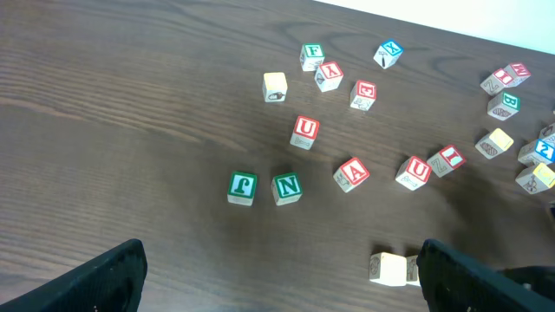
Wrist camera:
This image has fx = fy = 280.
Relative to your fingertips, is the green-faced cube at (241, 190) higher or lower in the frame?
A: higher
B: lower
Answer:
A
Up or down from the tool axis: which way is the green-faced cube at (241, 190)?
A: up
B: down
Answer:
B
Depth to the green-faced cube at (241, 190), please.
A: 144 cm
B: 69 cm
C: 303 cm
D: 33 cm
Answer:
D
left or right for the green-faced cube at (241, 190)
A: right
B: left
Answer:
B
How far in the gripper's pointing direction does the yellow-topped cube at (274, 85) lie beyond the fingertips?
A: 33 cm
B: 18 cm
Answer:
A
